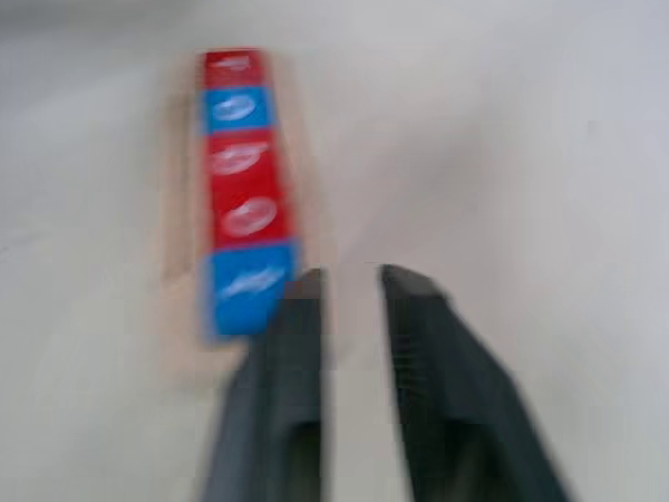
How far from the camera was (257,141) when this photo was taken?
0.625 feet

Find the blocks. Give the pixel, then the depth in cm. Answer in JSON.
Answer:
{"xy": [244, 190], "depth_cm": 17.5}

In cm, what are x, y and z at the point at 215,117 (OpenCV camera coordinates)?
(-5.4, -6.0, 19.8)

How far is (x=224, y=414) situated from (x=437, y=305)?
0.04 m

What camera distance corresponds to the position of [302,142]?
20.7 cm

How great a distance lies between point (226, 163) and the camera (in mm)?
183

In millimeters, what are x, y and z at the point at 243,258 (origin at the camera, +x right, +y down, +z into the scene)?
(-32, 3, 155)

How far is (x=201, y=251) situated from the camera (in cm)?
17.2

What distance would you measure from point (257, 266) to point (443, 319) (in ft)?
0.30

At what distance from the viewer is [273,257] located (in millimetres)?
155

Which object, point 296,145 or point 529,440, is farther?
point 296,145

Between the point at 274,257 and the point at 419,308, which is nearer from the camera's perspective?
the point at 419,308

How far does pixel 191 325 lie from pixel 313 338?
9.9 centimetres

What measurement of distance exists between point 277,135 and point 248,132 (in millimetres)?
13

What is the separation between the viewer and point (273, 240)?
0.16 meters

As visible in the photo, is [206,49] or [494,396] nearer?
[494,396]

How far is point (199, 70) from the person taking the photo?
22.6cm

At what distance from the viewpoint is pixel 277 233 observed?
162 mm
